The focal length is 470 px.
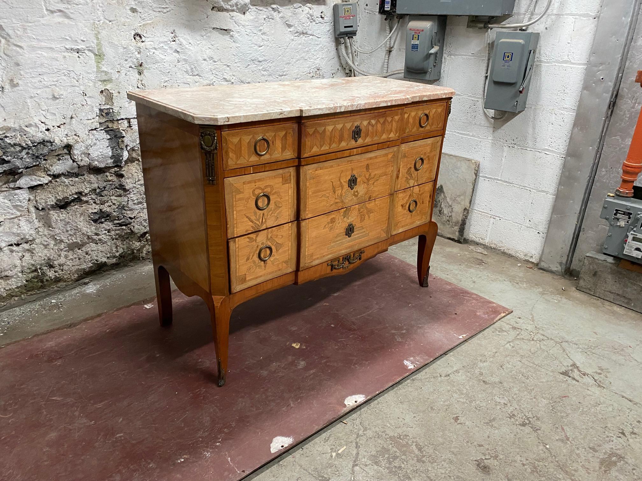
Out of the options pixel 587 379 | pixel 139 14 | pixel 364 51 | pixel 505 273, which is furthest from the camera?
pixel 364 51

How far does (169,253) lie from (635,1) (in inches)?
93.9

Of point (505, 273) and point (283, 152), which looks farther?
point (505, 273)

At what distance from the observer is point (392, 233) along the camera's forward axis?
86.5 inches

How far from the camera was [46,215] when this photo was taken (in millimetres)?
2262

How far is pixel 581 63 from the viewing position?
242 centimetres

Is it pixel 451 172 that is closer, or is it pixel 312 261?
pixel 312 261

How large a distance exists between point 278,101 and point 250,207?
0.40m

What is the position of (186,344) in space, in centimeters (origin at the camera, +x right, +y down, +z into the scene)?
(-58, 45, 203)

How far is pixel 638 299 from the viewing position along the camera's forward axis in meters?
2.38

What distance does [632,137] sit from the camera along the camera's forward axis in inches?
88.6

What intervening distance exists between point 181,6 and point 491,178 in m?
2.01

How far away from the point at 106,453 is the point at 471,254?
7.54ft

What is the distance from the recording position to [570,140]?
2.53 m

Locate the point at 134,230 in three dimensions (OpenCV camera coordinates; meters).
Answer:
(-1.03, -0.06, 2.61)

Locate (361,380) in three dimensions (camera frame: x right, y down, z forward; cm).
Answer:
(16, 55, 185)

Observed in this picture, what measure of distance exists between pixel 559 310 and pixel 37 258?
2597mm

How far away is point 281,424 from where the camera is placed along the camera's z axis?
1.63 meters

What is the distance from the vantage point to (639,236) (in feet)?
7.37

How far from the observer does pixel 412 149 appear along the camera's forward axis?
2.10 m

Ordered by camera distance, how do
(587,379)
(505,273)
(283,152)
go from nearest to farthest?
1. (283,152)
2. (587,379)
3. (505,273)

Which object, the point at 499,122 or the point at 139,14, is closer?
the point at 139,14

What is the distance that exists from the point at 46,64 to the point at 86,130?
1.07 ft
